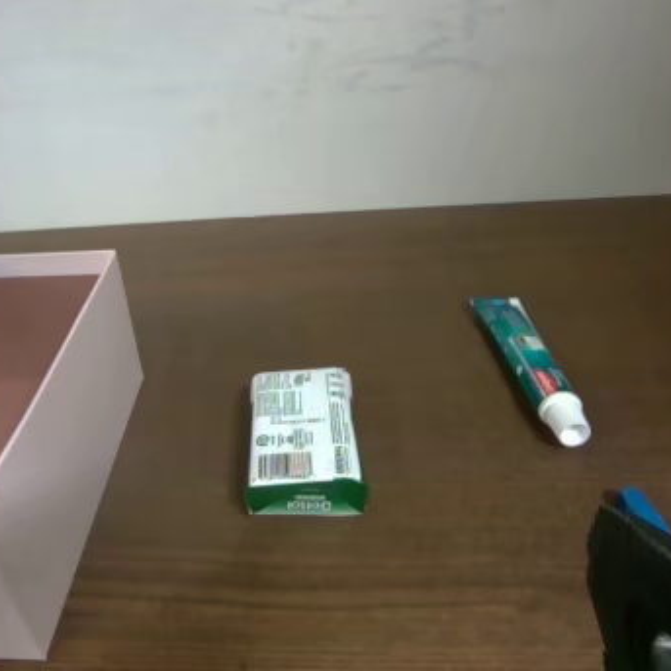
Prompt: To put the teal toothpaste tube dead centre, is aiming the camera a bit more to the left the correct fix?
Response: no

Prompt: From the viewpoint of someone looking back toward the camera, is the teal toothpaste tube right of the green soap packet @ (304, 482)?
Response: no

Prompt: Does a band rising from the image's bottom edge touch the teal toothpaste tube before it touches the green soap packet @ (304, 482)?
Response: no

